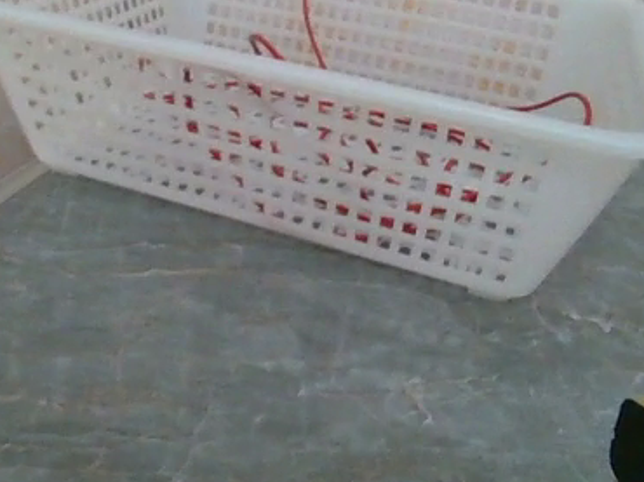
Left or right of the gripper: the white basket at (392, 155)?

right

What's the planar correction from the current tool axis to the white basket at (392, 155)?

right: 1.9 in / down: 1.5 in

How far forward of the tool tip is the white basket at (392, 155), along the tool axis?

~7.2 in

